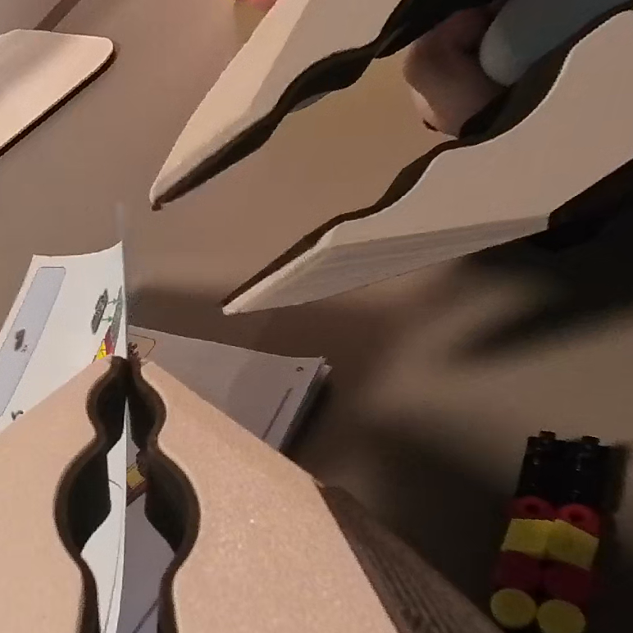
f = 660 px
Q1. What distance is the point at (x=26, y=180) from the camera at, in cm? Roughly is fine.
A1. around 34 centimeters

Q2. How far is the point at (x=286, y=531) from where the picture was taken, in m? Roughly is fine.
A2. around 0.09 meters

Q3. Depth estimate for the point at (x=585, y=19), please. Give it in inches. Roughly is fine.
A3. around 7 inches

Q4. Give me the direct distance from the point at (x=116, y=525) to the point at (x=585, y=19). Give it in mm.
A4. around 164 millimeters

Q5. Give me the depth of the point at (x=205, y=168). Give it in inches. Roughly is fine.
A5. around 6 inches

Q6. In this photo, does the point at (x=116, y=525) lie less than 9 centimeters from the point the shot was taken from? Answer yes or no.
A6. no

